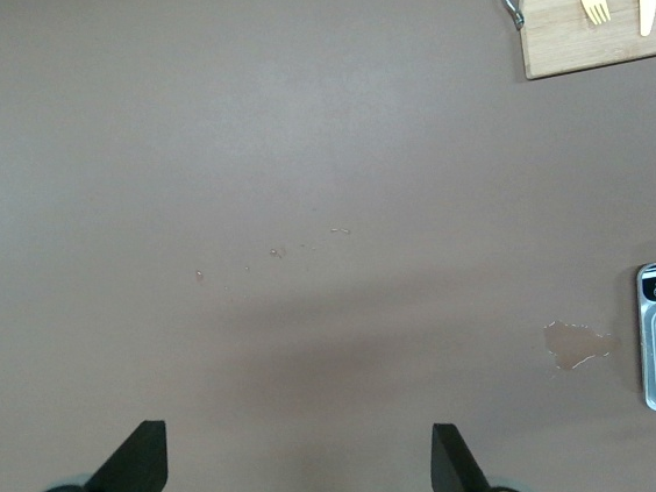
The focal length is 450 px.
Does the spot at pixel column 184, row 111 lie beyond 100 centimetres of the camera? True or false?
false
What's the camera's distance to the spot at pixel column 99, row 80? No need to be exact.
56 centimetres
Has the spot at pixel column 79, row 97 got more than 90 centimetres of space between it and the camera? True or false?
false
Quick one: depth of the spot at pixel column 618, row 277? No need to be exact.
58 centimetres
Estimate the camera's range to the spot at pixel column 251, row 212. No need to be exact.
58 centimetres
